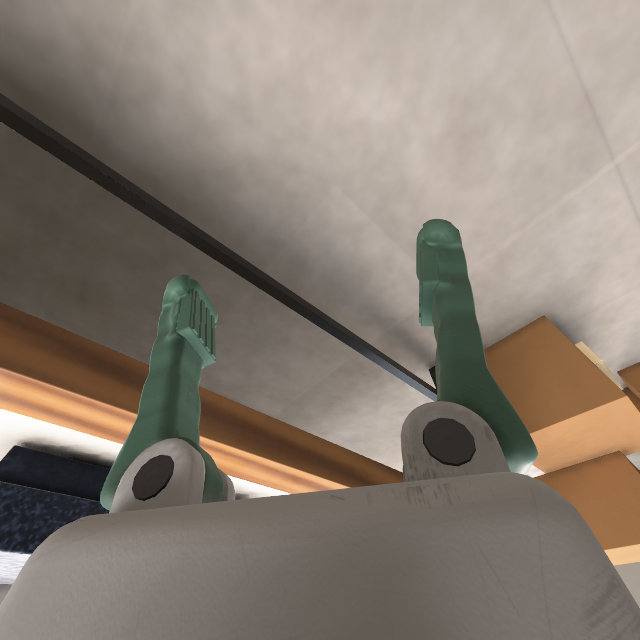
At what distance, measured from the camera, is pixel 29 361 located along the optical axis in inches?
9.87

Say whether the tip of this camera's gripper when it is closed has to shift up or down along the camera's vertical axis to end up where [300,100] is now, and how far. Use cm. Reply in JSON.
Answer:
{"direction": "up", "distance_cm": 56.2}

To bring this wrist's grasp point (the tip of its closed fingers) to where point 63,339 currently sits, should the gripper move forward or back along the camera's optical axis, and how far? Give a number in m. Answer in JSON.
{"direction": "forward", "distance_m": 0.145}

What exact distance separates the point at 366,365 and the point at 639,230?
1131mm

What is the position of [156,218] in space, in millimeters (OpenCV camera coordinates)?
(-420, -261, 709)

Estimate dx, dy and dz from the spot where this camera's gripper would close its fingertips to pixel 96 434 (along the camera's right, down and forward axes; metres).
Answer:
(-0.241, 0.149, 0.171)

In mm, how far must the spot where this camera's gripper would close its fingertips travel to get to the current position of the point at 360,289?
1001

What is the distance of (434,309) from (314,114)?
2.837ft

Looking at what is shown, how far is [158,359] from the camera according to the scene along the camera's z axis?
0.096 m

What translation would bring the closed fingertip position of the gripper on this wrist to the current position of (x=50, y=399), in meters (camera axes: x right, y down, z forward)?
(-0.252, 0.098, 0.130)

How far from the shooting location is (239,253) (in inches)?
39.74

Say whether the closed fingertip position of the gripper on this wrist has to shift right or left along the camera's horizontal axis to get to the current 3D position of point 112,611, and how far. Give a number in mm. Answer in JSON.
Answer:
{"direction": "left", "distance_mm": 21}

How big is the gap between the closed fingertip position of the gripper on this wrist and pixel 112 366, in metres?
0.278

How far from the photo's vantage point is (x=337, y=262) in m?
1.037

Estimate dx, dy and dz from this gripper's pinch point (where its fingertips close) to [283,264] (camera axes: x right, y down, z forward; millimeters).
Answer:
(-132, -187, 906)

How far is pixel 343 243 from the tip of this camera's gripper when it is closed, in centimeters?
89.7

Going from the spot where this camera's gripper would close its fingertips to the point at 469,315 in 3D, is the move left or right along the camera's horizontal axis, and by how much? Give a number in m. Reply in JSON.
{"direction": "right", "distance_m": 0.050}

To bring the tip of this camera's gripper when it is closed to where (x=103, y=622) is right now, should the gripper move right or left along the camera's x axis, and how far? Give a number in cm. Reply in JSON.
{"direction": "left", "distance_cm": 2.2}

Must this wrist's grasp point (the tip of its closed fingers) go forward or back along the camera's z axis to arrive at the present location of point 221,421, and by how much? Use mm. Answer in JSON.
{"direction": "forward", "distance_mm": 205}

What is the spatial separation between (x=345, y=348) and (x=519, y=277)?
0.769 metres
